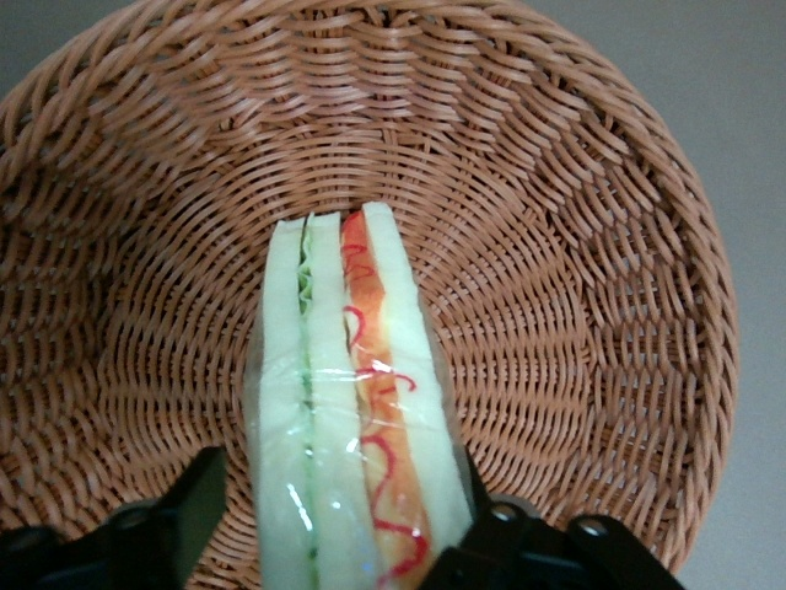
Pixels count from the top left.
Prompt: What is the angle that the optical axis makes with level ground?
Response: Around 82 deg.

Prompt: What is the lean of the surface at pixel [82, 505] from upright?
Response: Around 34 deg.

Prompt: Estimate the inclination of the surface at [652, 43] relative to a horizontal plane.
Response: Around 0 deg.

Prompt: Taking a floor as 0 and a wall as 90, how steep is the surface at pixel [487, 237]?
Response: Around 2 deg.

